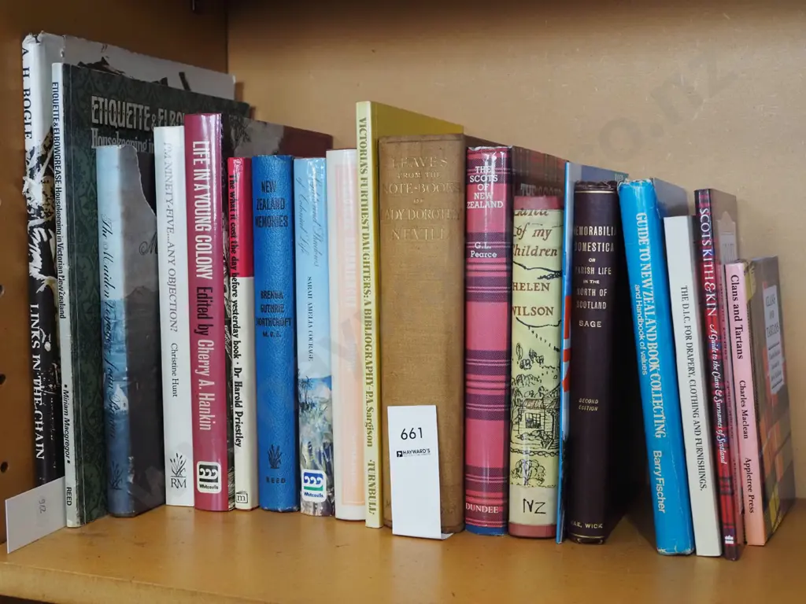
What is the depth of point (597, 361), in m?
0.603
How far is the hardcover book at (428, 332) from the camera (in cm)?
62.9
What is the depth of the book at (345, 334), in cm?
65.4
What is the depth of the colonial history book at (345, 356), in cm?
65.4
